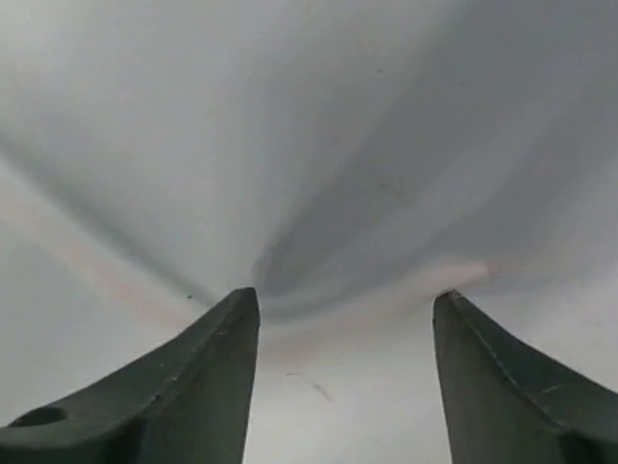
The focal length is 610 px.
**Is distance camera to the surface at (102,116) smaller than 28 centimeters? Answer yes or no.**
Yes.

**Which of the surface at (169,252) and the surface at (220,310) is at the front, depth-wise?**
Of the surface at (169,252) and the surface at (220,310), the one in front from the camera's view is the surface at (220,310).

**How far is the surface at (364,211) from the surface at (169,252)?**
Measured in 3D, the distance from the surface at (364,211) to the surface at (169,252) is 5.0 centimeters.

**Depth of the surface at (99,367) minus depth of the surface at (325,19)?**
Taking the surface at (325,19) as the reference, the surface at (99,367) is farther away by 4.7 centimeters.

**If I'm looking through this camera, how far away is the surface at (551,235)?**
The surface at (551,235) sits 14.7 centimeters from the camera.

